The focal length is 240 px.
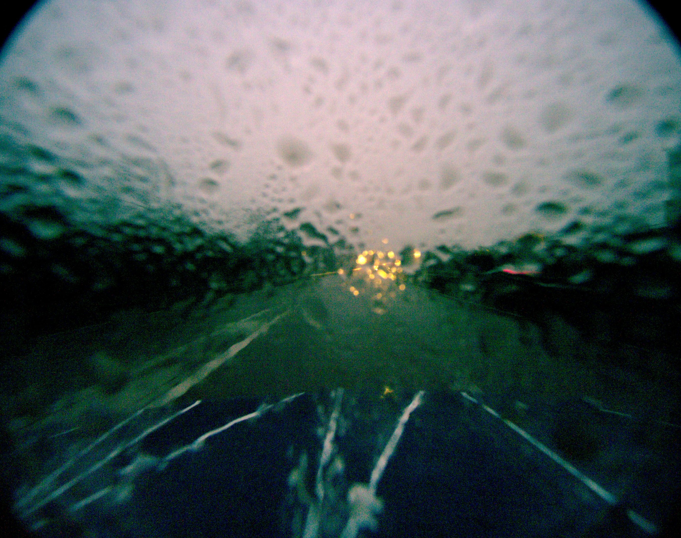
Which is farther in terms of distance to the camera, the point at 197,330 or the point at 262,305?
the point at 262,305

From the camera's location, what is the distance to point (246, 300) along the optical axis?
13.1 metres

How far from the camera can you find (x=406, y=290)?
54.4ft

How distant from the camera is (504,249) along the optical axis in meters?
43.4

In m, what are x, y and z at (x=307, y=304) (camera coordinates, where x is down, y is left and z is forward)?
(1.52, 1.61, 11.29)

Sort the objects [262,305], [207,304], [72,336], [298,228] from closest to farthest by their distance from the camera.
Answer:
[72,336], [262,305], [207,304], [298,228]

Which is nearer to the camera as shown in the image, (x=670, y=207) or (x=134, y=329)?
(x=134, y=329)

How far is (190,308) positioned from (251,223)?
49.8 m

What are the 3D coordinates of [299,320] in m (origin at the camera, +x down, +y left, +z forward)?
(1.58, 1.37, 7.79)

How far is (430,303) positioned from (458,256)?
49.9 m

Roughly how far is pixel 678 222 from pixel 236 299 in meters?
82.0

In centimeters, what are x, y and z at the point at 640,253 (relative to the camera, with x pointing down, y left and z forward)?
(-152, -2582, 2065)

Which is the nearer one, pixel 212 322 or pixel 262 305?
pixel 212 322

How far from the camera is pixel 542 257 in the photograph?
106ft

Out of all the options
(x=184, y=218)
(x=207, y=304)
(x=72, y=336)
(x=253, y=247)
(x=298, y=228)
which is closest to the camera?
(x=72, y=336)

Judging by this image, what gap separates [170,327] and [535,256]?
42773mm

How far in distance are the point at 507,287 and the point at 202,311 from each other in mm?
12892

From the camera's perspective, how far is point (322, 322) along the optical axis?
24.4 ft

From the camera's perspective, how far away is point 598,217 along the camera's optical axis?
2482 cm

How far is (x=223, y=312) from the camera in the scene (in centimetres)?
979

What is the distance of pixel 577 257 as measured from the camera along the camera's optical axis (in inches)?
1060

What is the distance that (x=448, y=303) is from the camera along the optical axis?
10.7 m

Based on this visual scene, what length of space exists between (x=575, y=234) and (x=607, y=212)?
6840 mm
